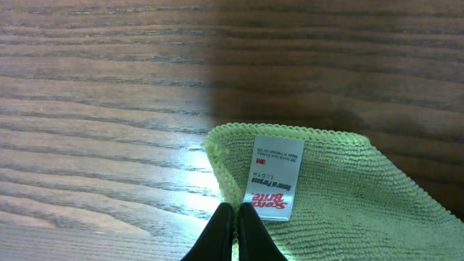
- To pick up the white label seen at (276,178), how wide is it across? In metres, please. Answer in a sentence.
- Edge to edge, the white label seen at (276,178) spans 0.022 m.
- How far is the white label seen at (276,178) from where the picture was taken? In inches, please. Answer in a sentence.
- In this image, the depth of the white label seen at (276,178) is roughly 4.2 in.
